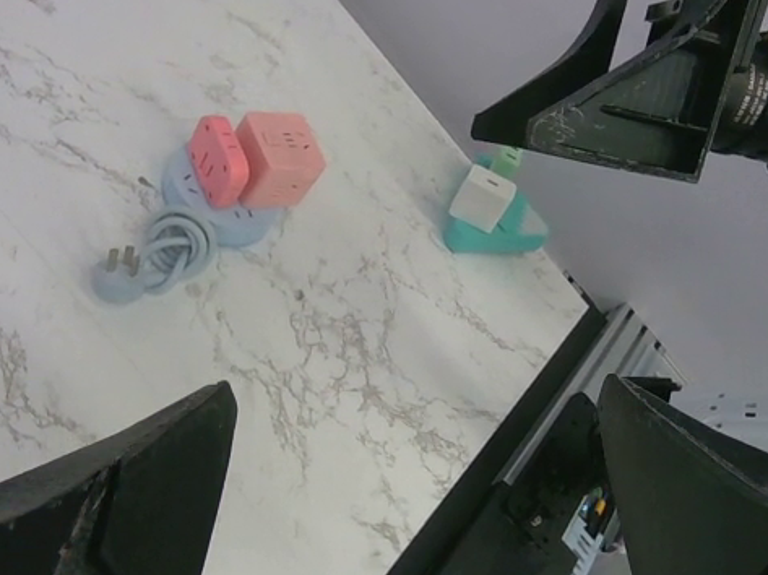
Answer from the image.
Q1. Shooting from very close at one fixed distance, which of the pink cube-shaped power socket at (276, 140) or the plug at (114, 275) would need fewer photos stitched together to cover all of it?
A1. The plug.

Q2. Consider two statements: the pink cube-shaped power socket is to the right of the plug, and the pink cube-shaped power socket is to the left of the plug. Which statement fails, the first claim or the second claim?
A2. The second claim.

Q3. Is it untrue that the plug is not right of the pink cube-shaped power socket?
A3. No.

Q4. Would a sleeve tailored to the plug be too loose on the pink cube-shaped power socket?
A4. No.

